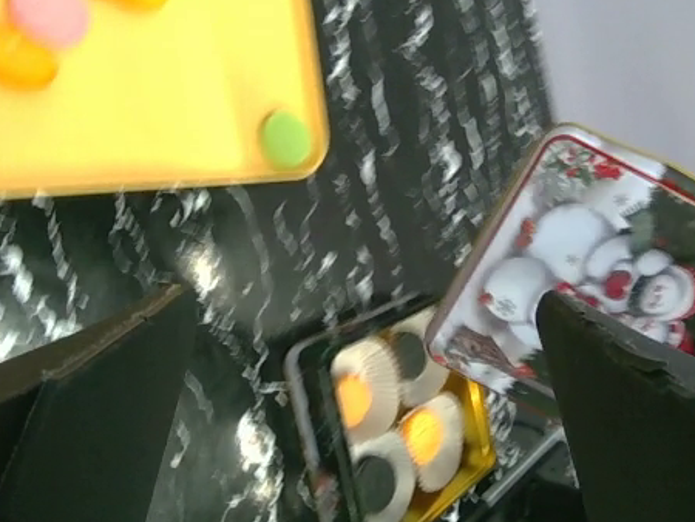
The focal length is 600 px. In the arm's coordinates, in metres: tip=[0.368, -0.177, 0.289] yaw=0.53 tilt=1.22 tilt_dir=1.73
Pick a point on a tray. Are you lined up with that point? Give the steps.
Tray: at (172, 98)
Spot straight below the gripper: (25, 323)
Error right in the image ≈ 0.073 m
Error up in the image ≈ 0.159 m
Image right, in the arm's axes = (cos(yaw), sin(yaw)) = (cos(0.53), sin(0.53)) = (0.863, 0.506)
Image up, in the arm's axes = (-sin(yaw), cos(yaw)) = (-0.506, 0.863)
Move = error right · image right + error up · image up = 0.073 · (0.863, 0.506) + 0.159 · (-0.506, 0.863) = (-0.017, 0.174) m
New position = tip + move = (0.368, -0.177) + (-0.017, 0.174) = (0.351, -0.003) m
Distance to move = √((-0.017)² + 0.174²) = 0.175 m
Lined up (within 0.02 m)? 0.175 ≥ 0.02, so no
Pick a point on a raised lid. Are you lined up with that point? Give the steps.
Raised lid: at (620, 252)
Spot straight below the gripper: (25, 323)
Error right in the image ≈ 0.212 m
Error up in the image ≈ 0.041 m
Image right, in the arm's axes = (cos(yaw), sin(yaw)) = (cos(0.53), sin(0.53)) = (0.863, 0.506)
Image up, in the arm's axes = (-sin(yaw), cos(yaw)) = (-0.506, 0.863)
Move = error right · image right + error up · image up = 0.212 · (0.863, 0.506) + 0.041 · (-0.506, 0.863) = (0.162, 0.143) m
New position = tip + move = (0.368, -0.177) + (0.162, 0.143) = (0.530, -0.034) m
Distance to move = √(0.162² + 0.143²) = 0.216 m
Lined up (within 0.02 m)? 0.216 ≥ 0.02, so no
